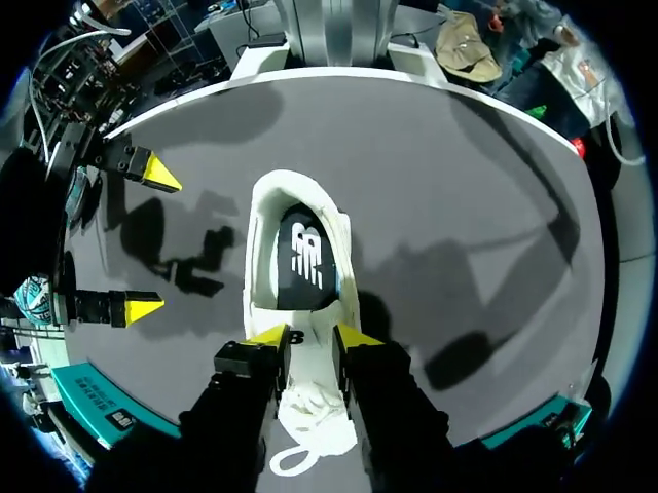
The segment joining the dark grey table located at 464,185 and the dark insole located at 299,258 has a length of 239 mm.
In terms of distance to the camera, between the dark grey table located at 464,185 and the dark insole located at 299,258 the larger belongs to the dark grey table.
The camera is separated from the surface at 183,256 by 254 mm.
The distance between the lens and the surface at 186,161 is 281 mm.
The direct distance between the surface at 437,227 and the surface at 428,97 works out to 237 mm.
In this image, the depth of the surface at 437,227 is roughly 237 mm.
